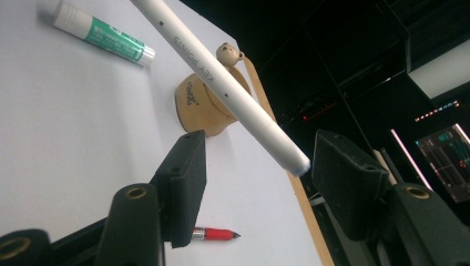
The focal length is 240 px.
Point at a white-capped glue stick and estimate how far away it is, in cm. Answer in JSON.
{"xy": [73, 21], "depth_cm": 22.7}
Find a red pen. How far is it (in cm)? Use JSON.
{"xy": [203, 233], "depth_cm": 23.8}
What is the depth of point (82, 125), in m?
0.206
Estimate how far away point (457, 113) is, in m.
1.281
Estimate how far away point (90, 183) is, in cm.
18.9
